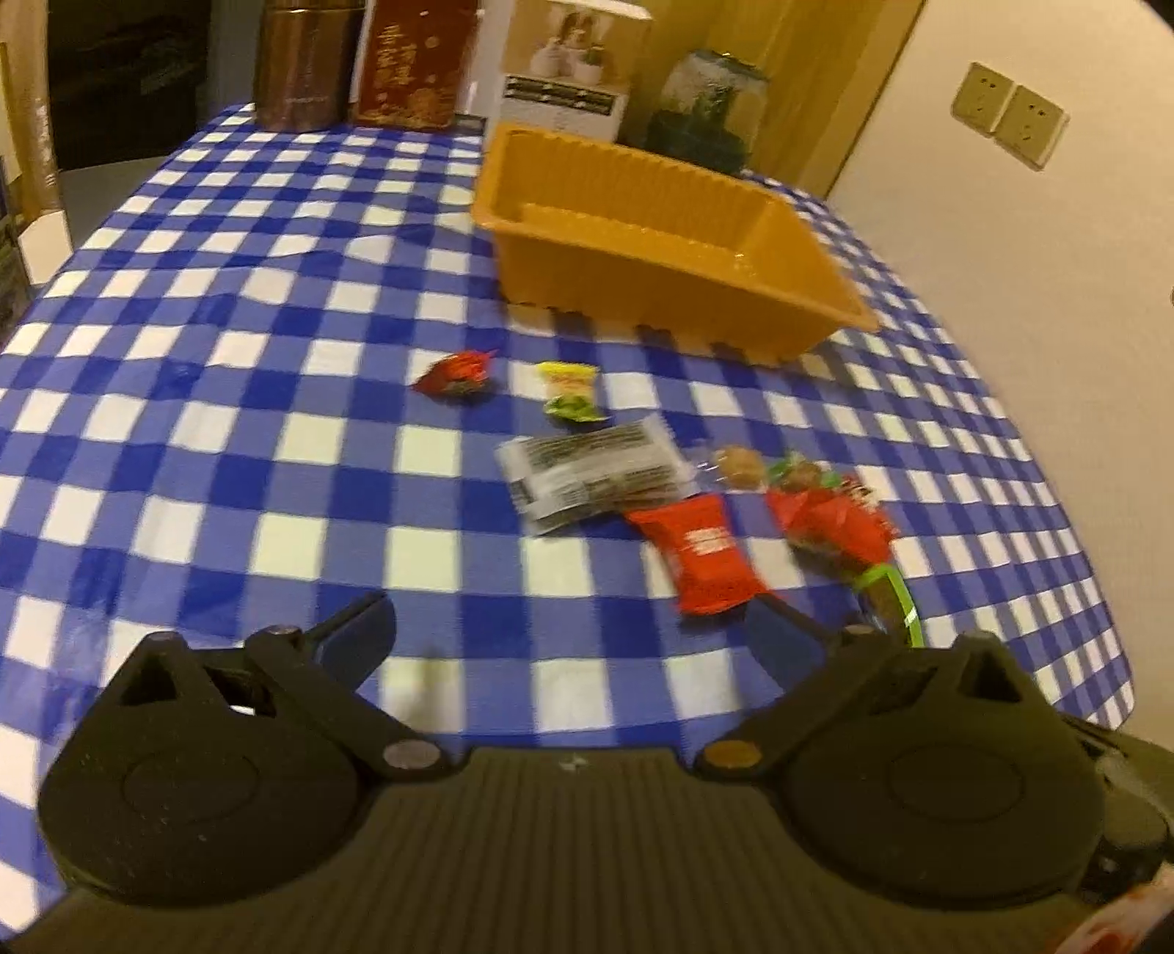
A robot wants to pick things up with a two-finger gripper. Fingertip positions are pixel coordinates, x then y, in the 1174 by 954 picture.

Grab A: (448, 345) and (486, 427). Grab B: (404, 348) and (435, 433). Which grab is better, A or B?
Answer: A

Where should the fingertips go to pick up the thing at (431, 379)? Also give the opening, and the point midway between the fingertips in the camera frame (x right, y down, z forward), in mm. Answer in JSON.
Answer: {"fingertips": [[390, 390], [511, 374]], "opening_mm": 65, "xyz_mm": [-60, -42, 270]}

